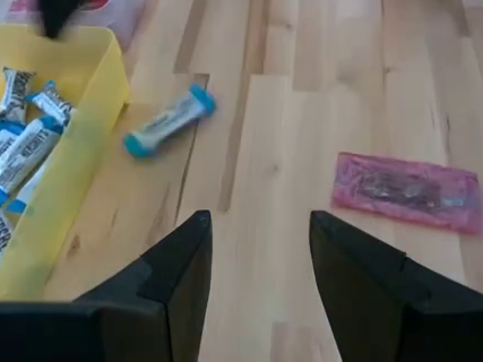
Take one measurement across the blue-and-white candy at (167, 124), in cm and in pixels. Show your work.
Real size ~ 9.7 cm
Edge pixels: (130, 154), (208, 93)
Size in pixels = sqrt((208 - 130)**2 + (154 - 93)**2) = 99 px
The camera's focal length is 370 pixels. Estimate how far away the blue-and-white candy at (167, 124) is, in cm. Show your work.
Distance = focal length * real size / size in pixels = 370 * 9.7 / 99 = 36.3 cm
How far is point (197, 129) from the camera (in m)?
0.355
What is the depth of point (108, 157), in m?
0.351
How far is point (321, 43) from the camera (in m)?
0.393
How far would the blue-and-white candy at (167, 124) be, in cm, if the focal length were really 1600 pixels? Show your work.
Distance = focal length * real size / size in pixels = 1600 * 9.7 / 99 = 156.8 cm
